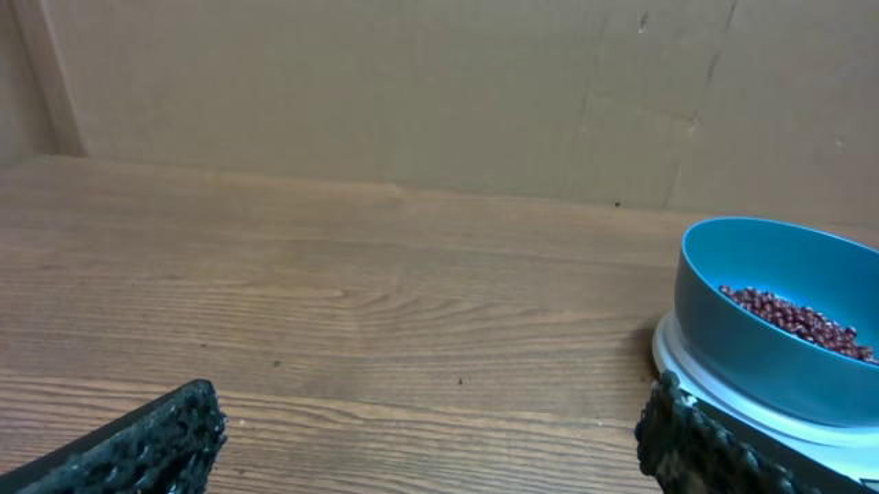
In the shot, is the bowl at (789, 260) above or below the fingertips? Above
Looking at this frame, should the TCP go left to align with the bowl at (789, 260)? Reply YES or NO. NO
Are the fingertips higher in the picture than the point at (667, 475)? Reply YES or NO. YES
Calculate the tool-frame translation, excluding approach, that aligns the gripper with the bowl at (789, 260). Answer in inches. Right: 10.9 inches, down: 3.6 inches
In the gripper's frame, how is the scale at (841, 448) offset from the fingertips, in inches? Right: 9.3 inches, down: 5.8 inches, forward: 4.4 inches
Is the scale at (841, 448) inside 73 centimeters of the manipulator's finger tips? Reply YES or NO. YES
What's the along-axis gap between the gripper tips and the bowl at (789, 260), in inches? About 9.5 inches
